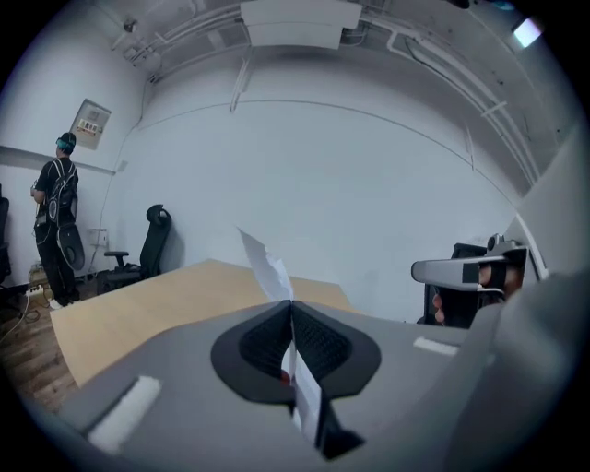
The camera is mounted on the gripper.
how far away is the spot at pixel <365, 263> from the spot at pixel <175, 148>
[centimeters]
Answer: 207.0 centimeters.
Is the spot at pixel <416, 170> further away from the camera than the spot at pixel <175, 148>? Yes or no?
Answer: No.
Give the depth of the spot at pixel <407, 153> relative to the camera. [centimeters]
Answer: 89.1 centimeters.
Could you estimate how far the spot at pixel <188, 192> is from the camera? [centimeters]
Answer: 105.3 centimeters.
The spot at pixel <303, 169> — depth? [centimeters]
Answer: 97.1 centimeters.
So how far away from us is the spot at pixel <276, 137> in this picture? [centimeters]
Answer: 96.9 centimeters.
